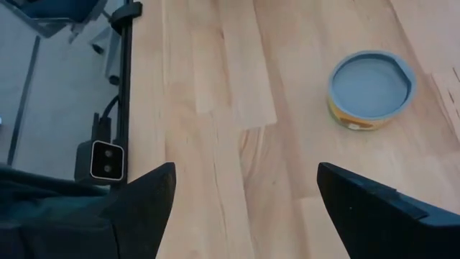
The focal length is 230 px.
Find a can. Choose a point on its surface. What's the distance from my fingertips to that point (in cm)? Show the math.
Where the fingertips would meet: pixel (250, 171), depth ≈ 10.9 cm
Can: pixel (372, 83), depth ≈ 19.9 cm
Ahead = object depth - fingertip depth = 19.9 - 10.9 = 9.0 cm
Right of the fingertips ≈ 11.4 cm
Down from the fingertips ≈ -6.0 cm
Straight-line distance = √(ahead² + right² + down²) = √(9.0² + 11.4² + (-6.0)²) = 15.7 cm
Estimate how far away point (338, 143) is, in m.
0.22
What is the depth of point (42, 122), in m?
1.75
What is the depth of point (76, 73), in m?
1.78
